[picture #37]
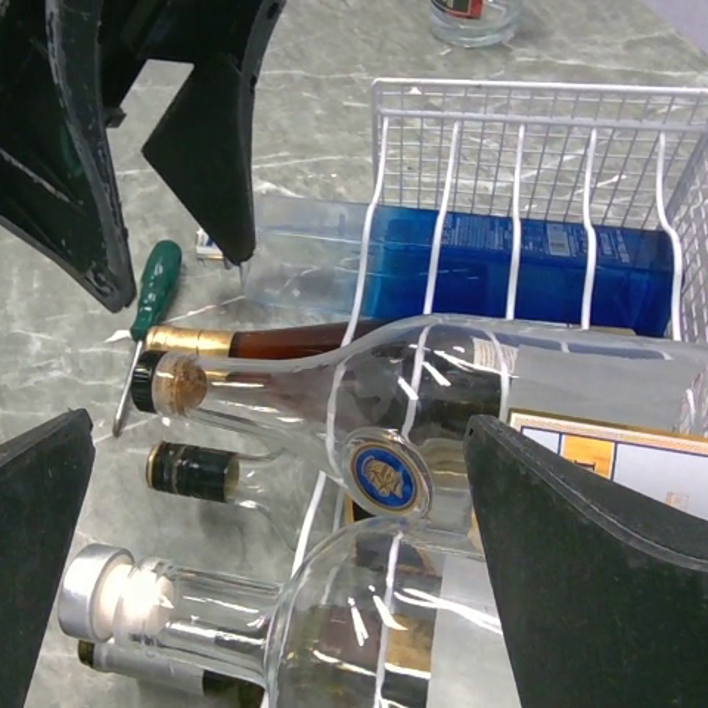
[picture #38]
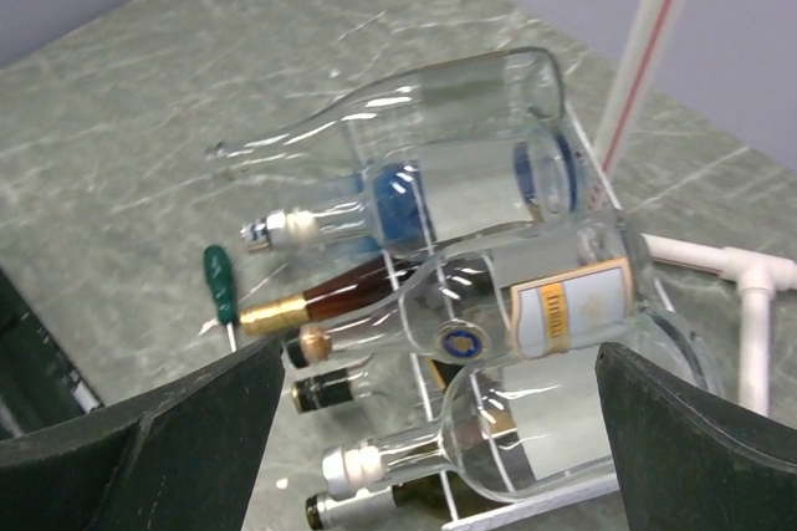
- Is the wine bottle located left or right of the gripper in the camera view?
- Right
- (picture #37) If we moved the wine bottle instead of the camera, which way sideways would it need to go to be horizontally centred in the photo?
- Left
